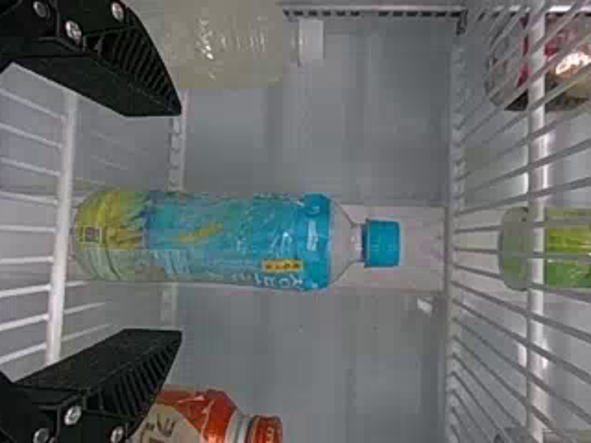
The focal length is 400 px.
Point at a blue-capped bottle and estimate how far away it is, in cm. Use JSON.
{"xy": [224, 240], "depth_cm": 23.9}
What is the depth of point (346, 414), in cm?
40.4
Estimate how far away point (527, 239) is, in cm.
23.8
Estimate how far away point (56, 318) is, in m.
0.241
